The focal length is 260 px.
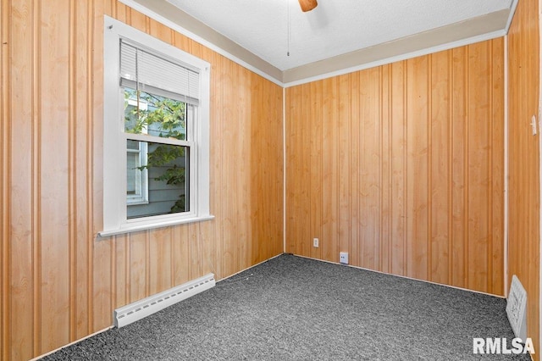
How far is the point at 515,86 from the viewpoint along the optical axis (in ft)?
6.63

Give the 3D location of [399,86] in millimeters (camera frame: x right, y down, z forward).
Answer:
(1399, -1020, 2871)

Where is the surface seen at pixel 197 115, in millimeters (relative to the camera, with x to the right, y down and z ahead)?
(-717, -634, 2578)

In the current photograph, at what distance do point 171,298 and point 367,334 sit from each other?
5.19 ft

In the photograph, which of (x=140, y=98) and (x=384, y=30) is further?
(x=384, y=30)

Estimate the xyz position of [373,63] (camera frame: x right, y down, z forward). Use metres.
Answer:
(1.18, -1.33, 3.02)

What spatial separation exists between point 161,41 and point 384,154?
98.1 inches

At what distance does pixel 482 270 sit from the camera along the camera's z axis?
96.7 inches

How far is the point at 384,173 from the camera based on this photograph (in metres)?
2.97

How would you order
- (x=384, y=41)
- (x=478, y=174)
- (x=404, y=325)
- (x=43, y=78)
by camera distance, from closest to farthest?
(x=43, y=78) < (x=404, y=325) < (x=478, y=174) < (x=384, y=41)

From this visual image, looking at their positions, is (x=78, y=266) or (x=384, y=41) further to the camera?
(x=384, y=41)

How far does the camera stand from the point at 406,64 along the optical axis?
283cm

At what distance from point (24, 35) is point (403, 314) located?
3.19m

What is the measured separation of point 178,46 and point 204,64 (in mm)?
295

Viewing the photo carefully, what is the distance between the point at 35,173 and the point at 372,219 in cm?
302

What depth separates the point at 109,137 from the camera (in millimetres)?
1907

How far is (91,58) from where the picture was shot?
182 cm

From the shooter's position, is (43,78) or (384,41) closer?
(43,78)

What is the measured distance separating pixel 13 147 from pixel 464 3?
3.49 m

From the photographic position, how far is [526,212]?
168cm

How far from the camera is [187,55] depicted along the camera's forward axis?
242 centimetres

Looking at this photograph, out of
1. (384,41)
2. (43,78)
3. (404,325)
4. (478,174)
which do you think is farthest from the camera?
(384,41)

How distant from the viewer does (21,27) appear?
154cm
